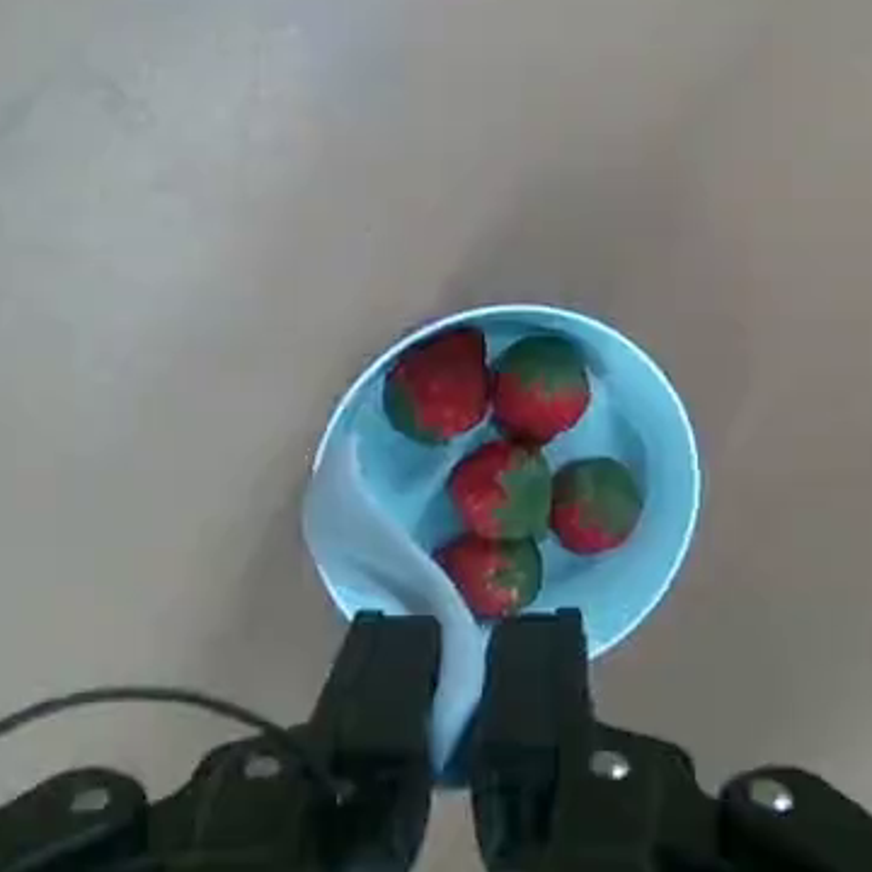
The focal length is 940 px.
Operator: What width must the gripper clear to close on the strawberry near (502,488)? Tell me briefly.
Robot: Around 3 centimetres across.
